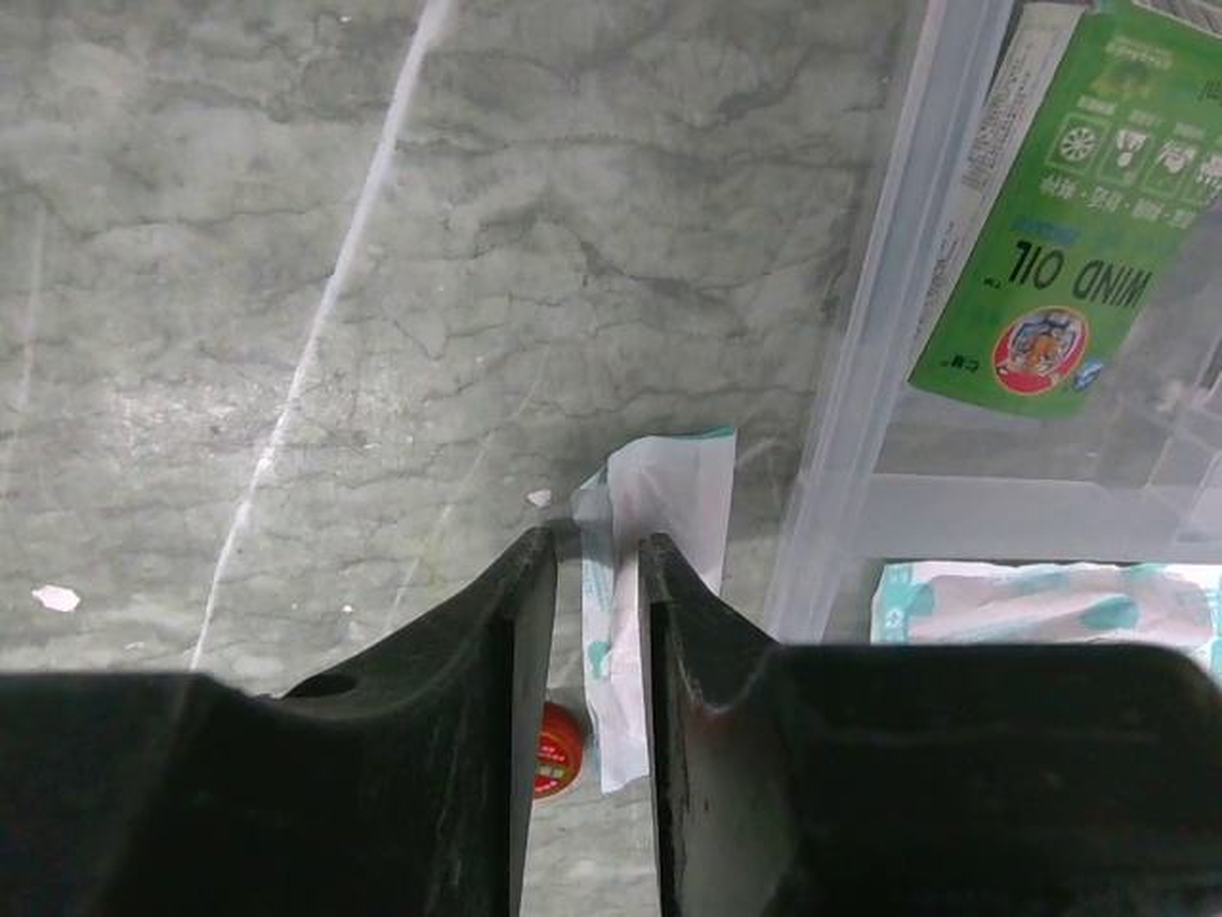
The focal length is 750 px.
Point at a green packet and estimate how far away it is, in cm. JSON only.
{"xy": [1093, 172], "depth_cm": 10.3}
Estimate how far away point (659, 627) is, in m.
0.10
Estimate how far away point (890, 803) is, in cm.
3.0
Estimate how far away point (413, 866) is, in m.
0.06
